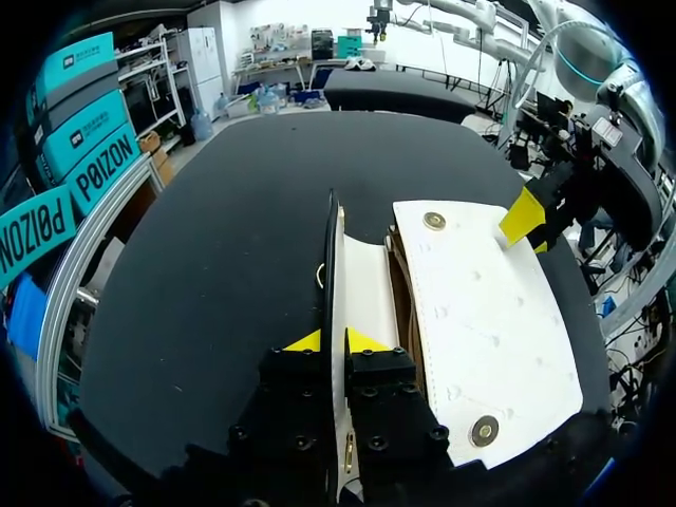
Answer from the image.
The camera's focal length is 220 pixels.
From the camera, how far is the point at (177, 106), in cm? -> ~224.6 centimeters
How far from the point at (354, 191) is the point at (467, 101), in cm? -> ~100.9 centimeters
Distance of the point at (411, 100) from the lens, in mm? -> ~746 millimeters
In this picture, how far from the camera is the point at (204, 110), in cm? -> ~277.3 centimeters
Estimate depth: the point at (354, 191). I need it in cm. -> ~27.7 centimeters
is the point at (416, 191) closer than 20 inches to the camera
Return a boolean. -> true
